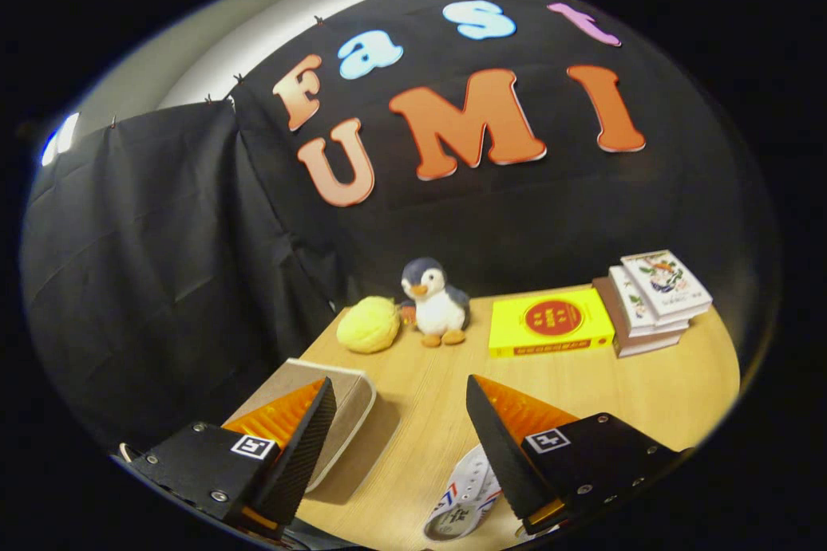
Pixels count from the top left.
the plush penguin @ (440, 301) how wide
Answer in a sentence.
The plush penguin @ (440, 301) is roughly 12 centimetres across.
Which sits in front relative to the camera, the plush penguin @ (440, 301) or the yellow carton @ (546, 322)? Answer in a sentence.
In the depth comparison of the plush penguin @ (440, 301) and the yellow carton @ (546, 322), the closer one is the yellow carton.
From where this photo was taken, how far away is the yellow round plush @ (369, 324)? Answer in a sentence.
The yellow round plush @ (369, 324) is at a depth of 63 centimetres.
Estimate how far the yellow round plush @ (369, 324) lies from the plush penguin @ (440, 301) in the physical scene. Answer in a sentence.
Between the plush penguin @ (440, 301) and the yellow round plush @ (369, 324), the distance is 19 centimetres.
